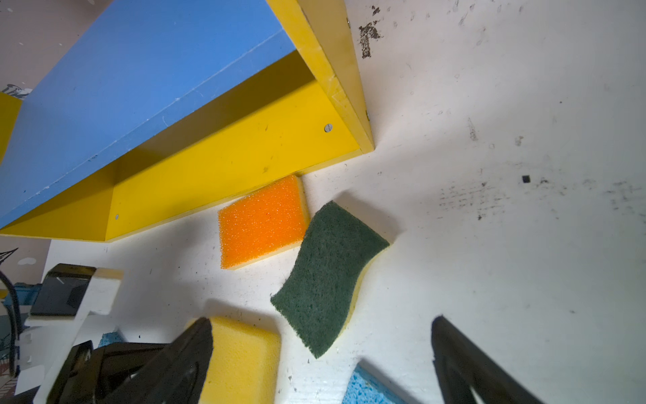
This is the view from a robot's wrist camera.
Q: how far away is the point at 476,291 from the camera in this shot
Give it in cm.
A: Estimated at 17.1 centimeters.
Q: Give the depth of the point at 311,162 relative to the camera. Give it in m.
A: Its depth is about 0.250 meters.
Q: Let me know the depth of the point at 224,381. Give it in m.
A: Depth: 0.221 meters.
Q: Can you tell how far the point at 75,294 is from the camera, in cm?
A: 17.7 centimeters, roughly.
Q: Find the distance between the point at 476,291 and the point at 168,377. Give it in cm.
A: It's about 19.3 centimeters.
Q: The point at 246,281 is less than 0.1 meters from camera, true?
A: No.
